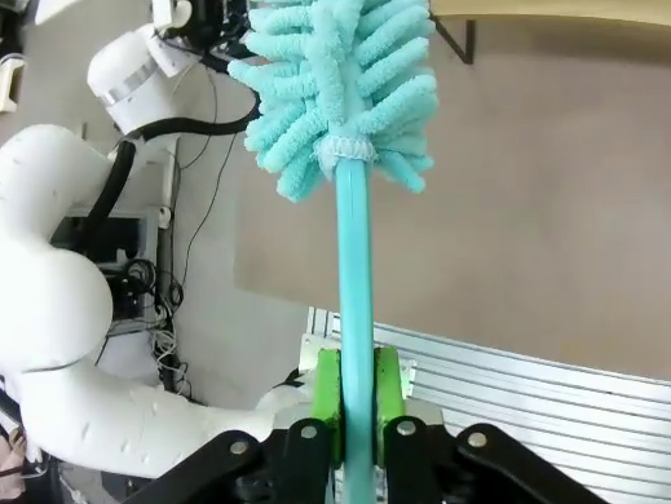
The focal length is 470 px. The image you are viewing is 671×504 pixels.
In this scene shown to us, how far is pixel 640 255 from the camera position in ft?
1.639

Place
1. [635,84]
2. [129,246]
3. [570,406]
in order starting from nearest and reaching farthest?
[635,84], [570,406], [129,246]

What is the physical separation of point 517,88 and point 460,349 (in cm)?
38.3

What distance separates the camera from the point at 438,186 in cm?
66.2

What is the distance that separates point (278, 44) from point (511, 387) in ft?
2.140

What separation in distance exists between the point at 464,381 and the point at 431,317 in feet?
0.404

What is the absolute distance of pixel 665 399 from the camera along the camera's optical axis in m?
0.526

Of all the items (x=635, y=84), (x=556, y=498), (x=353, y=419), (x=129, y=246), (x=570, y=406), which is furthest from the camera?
(x=129, y=246)

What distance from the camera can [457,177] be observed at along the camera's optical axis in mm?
644

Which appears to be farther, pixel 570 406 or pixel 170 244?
pixel 170 244

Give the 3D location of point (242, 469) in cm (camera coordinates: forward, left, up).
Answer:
(9.1, 1.9, -4.6)

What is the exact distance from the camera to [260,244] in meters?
0.877

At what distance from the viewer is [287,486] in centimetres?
8.6

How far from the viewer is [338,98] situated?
122mm

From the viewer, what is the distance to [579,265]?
549 mm

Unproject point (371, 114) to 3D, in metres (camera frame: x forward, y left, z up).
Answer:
(0.125, -0.010, 0.037)

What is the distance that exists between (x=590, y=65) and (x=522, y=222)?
23.0 cm

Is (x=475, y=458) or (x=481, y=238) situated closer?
(x=475, y=458)

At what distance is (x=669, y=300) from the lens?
47.8 centimetres

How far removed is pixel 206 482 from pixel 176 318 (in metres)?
2.257

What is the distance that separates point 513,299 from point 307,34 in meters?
0.554

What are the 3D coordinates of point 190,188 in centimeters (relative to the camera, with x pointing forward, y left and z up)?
(209.8, 66.8, 29.5)

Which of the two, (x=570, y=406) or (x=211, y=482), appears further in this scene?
(x=570, y=406)
